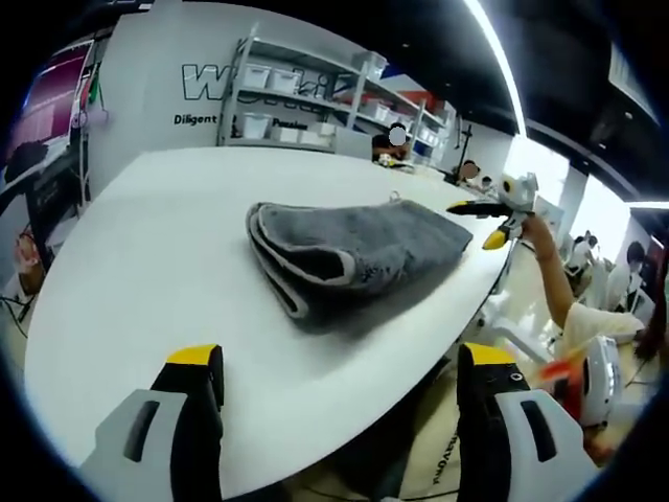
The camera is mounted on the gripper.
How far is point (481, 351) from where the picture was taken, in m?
0.087 metres

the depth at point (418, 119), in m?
3.048 metres

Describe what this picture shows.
A folded towel lies on a table in a busy workroom, with a gripper in the foreground, storage shelves behind and several people around.

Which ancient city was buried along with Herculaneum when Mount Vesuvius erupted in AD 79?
Pompeii

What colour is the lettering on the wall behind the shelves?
The lettering on the wall is black.

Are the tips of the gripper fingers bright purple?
No, they're yellow.

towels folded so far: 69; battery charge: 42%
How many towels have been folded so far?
69 towels

